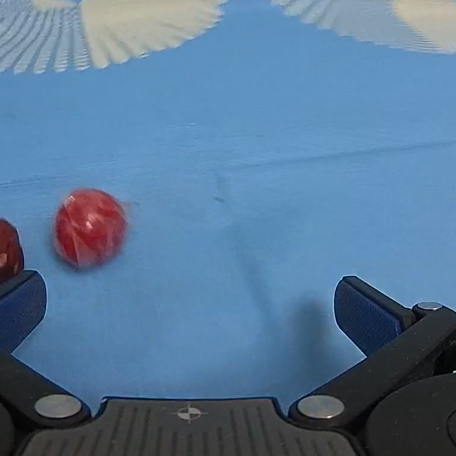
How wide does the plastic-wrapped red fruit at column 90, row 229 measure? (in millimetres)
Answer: 29mm.
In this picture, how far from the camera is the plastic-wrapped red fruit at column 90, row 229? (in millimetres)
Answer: 165mm.
